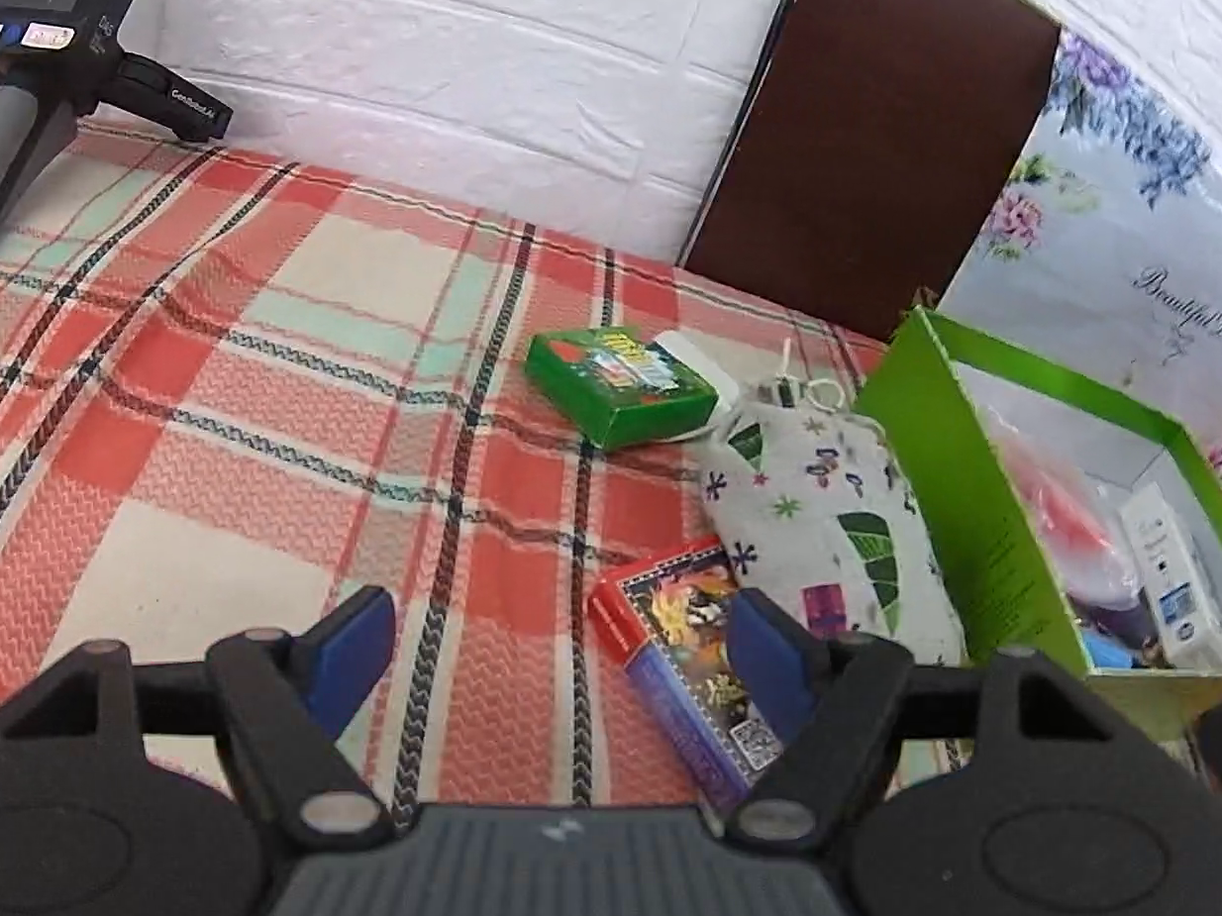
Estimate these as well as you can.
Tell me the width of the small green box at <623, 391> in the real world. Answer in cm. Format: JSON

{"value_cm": 7}

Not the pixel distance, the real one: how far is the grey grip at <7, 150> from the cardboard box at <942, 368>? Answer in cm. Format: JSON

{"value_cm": 45}

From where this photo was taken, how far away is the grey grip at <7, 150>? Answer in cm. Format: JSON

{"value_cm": 26}

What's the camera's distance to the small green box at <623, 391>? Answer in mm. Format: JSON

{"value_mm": 289}

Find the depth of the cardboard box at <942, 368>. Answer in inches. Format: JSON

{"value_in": 12}

